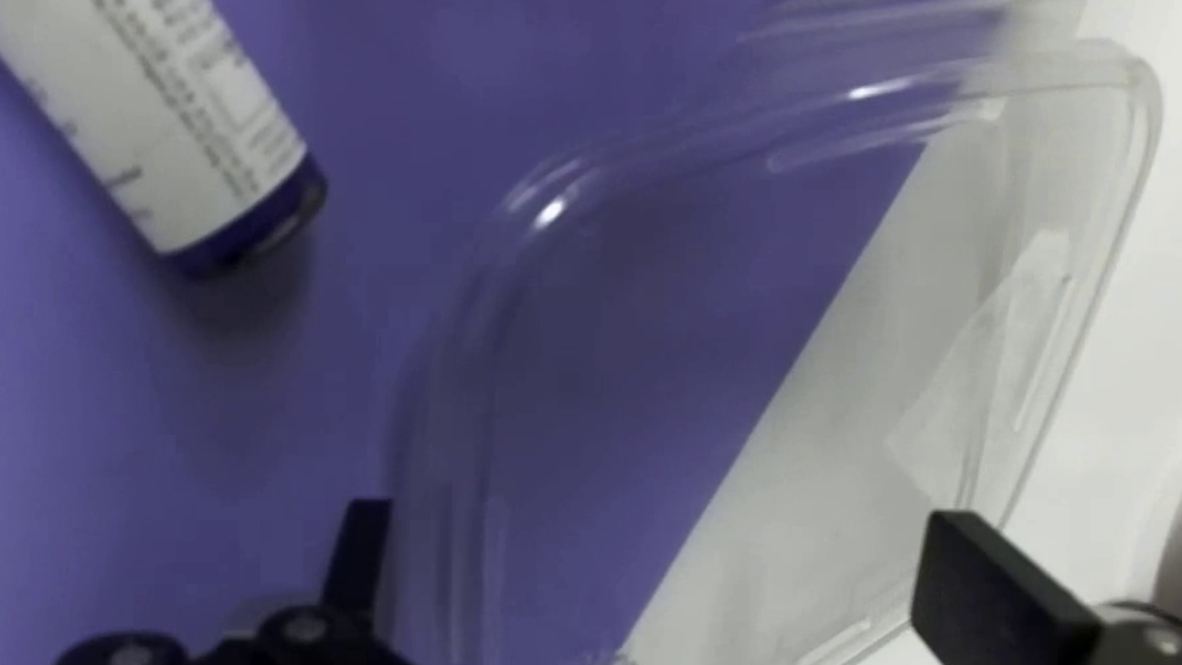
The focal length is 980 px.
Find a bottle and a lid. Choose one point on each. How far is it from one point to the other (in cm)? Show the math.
Bottle: at (97, 16), depth ~ 10.6 cm
Lid: at (747, 353), depth ~ 20.7 cm
Offset in the image plane ~ 10.3 cm
Depth offset = 20.7 - 10.6 = 10.1 cm
Straight-line distance = sqrt(offset in the image plane**2 + depth offset**2) = sqrt(10.3**2 + 10.1**2) = 14.4 cm
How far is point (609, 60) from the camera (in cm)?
17.1
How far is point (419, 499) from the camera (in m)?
0.172
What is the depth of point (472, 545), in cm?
18.1
